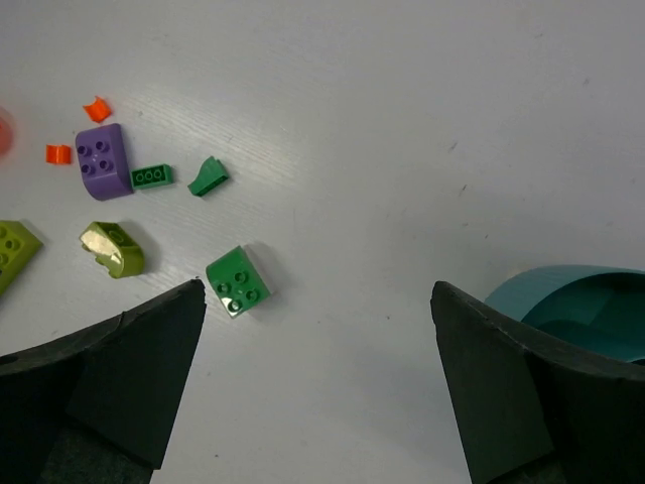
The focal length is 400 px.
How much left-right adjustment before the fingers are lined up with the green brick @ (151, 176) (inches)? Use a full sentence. Measured sideways from the fingers, the position of the green brick @ (151, 176) is 5.8 inches to the left.
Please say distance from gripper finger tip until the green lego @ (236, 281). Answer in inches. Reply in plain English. Straight-line range from the fingertips to the green lego @ (236, 281): 6.5 inches.
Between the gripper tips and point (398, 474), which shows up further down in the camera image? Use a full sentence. Point (398, 474) is further down in the camera image.
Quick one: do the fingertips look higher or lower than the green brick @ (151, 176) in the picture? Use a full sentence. The fingertips are lower in the picture.
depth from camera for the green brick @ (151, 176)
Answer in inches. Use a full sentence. In this image, the depth of the green brick @ (151, 176) is roughly 13.2 inches.
